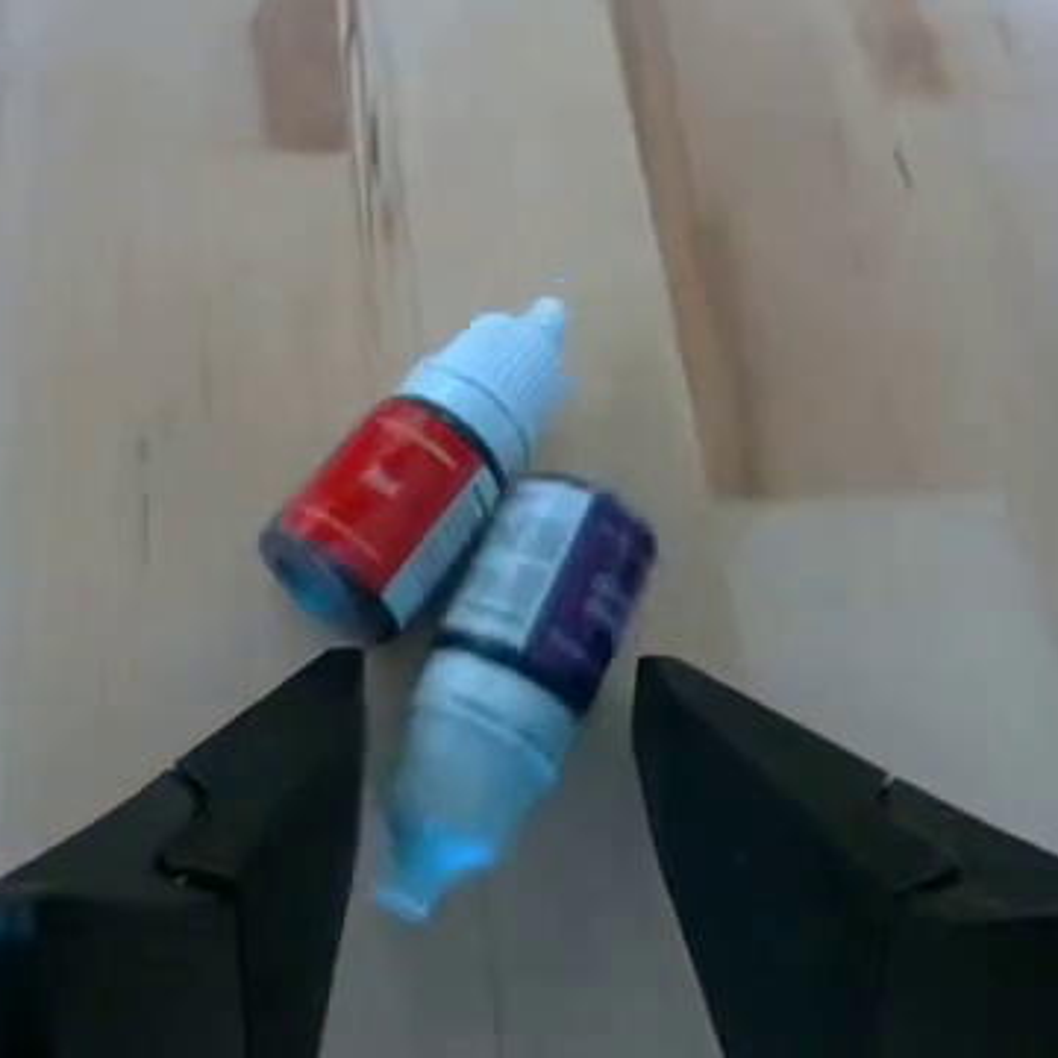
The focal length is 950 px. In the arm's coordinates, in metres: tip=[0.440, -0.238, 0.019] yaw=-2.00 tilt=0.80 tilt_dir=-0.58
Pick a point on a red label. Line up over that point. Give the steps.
Red label: pixel (386, 506)
Spot straight below the gripper: (517, 704)
Error right in the picture ≈ -0.017 m
Error up in the picture ≈ 0.020 m
Picture right, in the arm's axes = (cos(yaw), sin(yaw)) = (cos(-2.00), sin(-2.00)) = (-0.416, -0.909)
Picture up, in the arm's axes = (-sin(yaw), cos(yaw)) = (0.909, -0.416)
Move = error right * picture right + error up * picture up = -0.017 * (-0.416, -0.909) + 0.020 * (0.909, -0.416) = (0.025, 0.007) m
Goal = tip + move = (0.440, -0.238) + (0.025, 0.007) = (0.465, -0.231) m
Length of the move = sqrt(0.025^2 + 0.007^2) = 0.026 m
Already lined up (within 0.02 m)? 0.026 >= 0.02, so no
